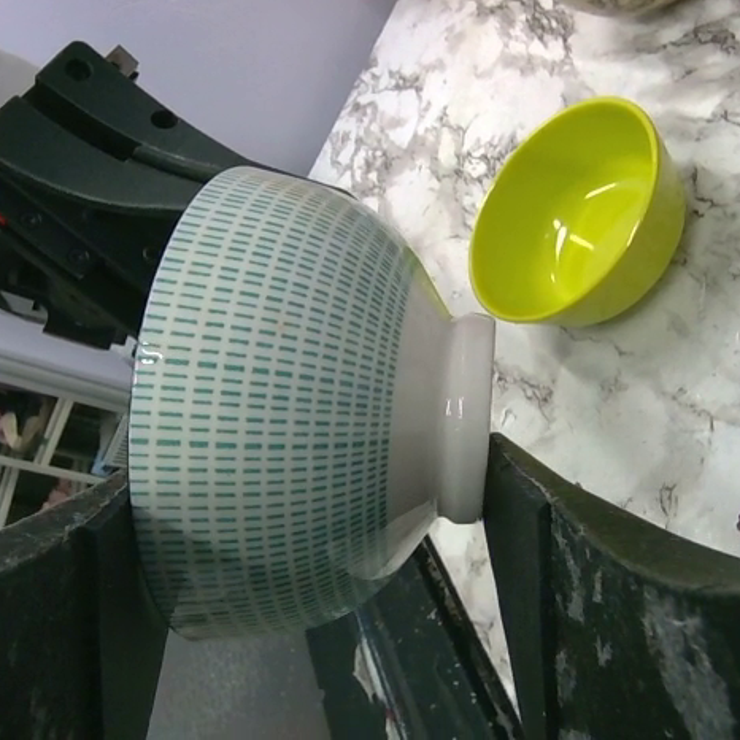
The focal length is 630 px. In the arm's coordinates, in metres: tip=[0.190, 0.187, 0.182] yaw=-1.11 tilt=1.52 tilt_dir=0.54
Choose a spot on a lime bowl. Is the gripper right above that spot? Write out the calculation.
Lime bowl: pixel (583, 216)
Going straight down, the gripper lands at: (728, 563)
Error right in the picture ≈ -0.008 m
Error up in the picture ≈ 0.187 m
Picture right, in the arm's axes = (cos(yaw), sin(yaw)) = (cos(-1.11), sin(-1.11)) = (0.445, -0.896)
Picture up, in the arm's axes = (-sin(yaw), cos(yaw)) = (0.896, 0.445)
Move = error right × picture right + error up × picture up = -0.008 × (0.445, -0.896) + 0.187 × (0.896, 0.445) = (0.164, 0.090) m
Target = tip + move = (0.190, 0.187) + (0.164, 0.090) = (0.354, 0.277) m
Length of the move = √(0.164² + 0.090²) = 0.187 m
Lined up (within 0.02 m)? 0.187 ≥ 0.02, so no
